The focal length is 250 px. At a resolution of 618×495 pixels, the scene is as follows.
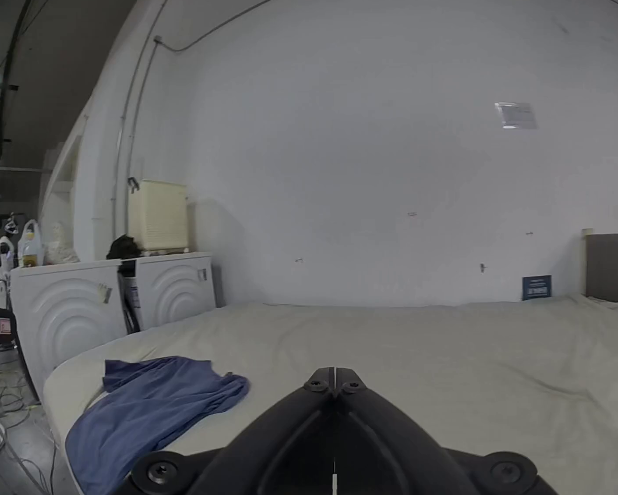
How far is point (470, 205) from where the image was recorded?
103.0 centimetres

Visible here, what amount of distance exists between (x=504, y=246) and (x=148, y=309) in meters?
1.800

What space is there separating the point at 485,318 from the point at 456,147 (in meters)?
0.843

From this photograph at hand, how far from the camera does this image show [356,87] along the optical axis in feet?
4.114

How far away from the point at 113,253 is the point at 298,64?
168.2 cm

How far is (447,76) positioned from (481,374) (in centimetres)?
145.0

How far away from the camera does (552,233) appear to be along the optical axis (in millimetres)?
831

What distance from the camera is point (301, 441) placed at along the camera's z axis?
6.2 cm

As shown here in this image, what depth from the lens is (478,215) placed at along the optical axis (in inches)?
39.95

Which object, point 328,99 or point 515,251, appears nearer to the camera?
point 515,251

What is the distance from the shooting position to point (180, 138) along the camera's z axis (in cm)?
190.6

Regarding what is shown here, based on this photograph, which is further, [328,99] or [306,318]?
[328,99]

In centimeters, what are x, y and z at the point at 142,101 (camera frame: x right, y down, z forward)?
(-162.8, -140.3, 180.4)

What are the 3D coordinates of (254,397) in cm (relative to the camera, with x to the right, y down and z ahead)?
(-12.3, 31.6, 46.1)

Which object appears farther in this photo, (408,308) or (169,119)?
(169,119)

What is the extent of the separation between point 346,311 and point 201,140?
5.531ft

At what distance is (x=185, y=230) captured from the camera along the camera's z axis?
5.415 feet

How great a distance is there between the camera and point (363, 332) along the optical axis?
81.1cm

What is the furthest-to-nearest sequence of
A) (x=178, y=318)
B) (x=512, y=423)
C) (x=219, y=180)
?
(x=219, y=180) > (x=178, y=318) > (x=512, y=423)

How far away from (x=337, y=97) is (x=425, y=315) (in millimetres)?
1268

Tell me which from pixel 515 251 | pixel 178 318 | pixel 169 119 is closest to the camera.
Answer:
pixel 515 251

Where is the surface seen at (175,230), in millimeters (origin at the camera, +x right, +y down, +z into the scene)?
(-921, -125, 1569)

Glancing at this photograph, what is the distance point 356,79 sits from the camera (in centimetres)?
125.3
